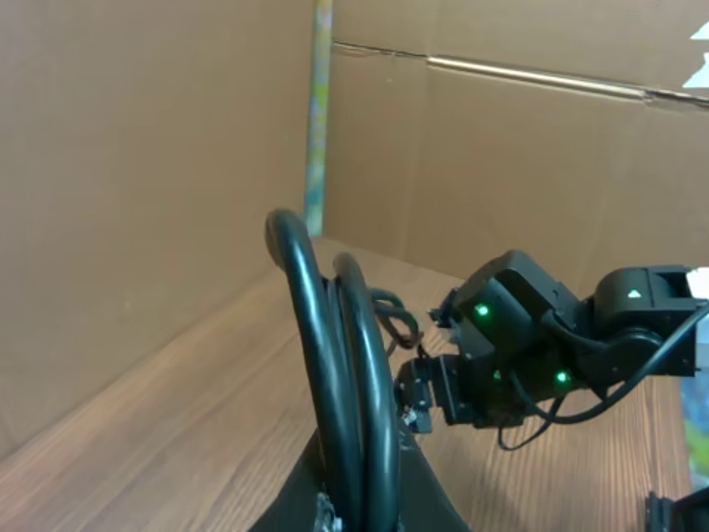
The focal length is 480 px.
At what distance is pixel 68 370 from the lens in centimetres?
67.0

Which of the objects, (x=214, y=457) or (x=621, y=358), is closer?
(x=621, y=358)

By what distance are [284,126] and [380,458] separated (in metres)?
0.943

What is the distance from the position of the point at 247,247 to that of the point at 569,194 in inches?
24.41

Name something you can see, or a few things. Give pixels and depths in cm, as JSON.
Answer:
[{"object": "cardboard wall", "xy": [76, 176], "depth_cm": 60.2}]

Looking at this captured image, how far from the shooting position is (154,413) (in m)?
0.697

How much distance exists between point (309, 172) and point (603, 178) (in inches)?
23.85

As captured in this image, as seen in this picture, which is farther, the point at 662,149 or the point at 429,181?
the point at 429,181

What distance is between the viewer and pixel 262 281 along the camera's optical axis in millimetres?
1012

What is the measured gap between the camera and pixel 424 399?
1.456 feet

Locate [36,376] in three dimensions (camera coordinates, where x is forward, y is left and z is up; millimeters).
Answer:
(630, 410, -142)

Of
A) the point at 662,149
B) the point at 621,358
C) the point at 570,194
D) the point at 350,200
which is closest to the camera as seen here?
the point at 621,358

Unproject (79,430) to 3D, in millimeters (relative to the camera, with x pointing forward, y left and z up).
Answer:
(663, 374, -224)

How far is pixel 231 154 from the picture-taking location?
84.1 centimetres

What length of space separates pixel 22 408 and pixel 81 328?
0.117 metres

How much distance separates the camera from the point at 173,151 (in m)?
0.726

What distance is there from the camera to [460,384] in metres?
0.448

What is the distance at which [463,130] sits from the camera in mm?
916
